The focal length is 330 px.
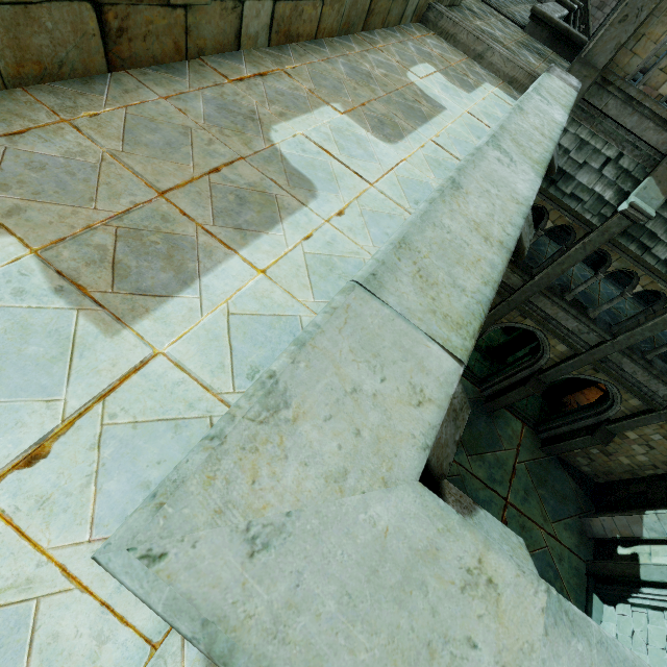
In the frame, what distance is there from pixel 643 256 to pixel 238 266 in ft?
37.5

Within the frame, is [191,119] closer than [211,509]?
No

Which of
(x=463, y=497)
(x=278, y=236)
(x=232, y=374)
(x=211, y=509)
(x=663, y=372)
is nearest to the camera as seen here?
(x=211, y=509)

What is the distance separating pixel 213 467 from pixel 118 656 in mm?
877

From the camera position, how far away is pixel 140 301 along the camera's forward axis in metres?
2.07

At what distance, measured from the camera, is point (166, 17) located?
10.4 ft

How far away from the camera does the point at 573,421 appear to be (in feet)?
46.4

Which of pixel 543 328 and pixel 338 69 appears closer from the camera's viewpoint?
pixel 338 69

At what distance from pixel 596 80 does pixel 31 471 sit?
12.7 m

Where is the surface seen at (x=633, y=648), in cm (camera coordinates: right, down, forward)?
(978, 1030, 1089)

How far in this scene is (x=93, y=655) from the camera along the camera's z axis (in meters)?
1.28

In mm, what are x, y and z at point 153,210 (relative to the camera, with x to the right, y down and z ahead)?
(-1328, -912, 2463)

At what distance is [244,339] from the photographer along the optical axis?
7.07 feet

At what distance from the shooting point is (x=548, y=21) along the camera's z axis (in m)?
10.2

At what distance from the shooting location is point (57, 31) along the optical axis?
2.59m

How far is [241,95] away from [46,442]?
12.3 ft

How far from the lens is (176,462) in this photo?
1694 millimetres

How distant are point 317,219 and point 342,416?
82.2 inches

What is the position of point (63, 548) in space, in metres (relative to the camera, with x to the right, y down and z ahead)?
(-1.13, 0.90, 1.40)

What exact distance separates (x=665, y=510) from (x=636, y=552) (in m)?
2.09

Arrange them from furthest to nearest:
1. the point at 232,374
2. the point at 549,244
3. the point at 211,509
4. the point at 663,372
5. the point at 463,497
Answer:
the point at 549,244 → the point at 663,372 → the point at 463,497 → the point at 232,374 → the point at 211,509

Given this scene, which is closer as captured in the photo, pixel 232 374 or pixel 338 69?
pixel 232 374

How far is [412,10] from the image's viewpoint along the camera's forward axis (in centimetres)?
715
